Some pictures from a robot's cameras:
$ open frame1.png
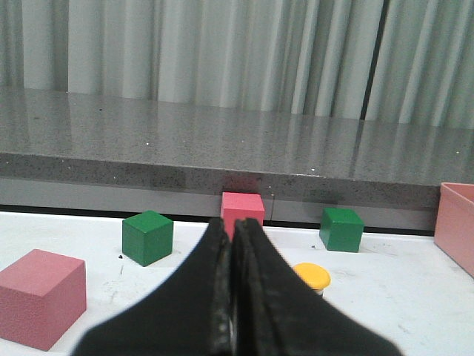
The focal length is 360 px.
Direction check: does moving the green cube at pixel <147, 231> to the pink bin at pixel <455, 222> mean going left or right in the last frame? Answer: right
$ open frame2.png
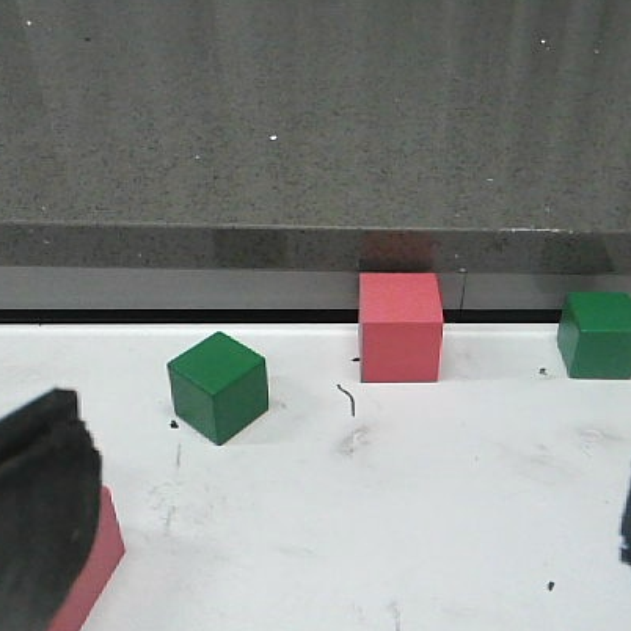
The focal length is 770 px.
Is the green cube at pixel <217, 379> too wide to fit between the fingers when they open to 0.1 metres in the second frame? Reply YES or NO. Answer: NO
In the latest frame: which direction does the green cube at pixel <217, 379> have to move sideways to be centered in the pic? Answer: right
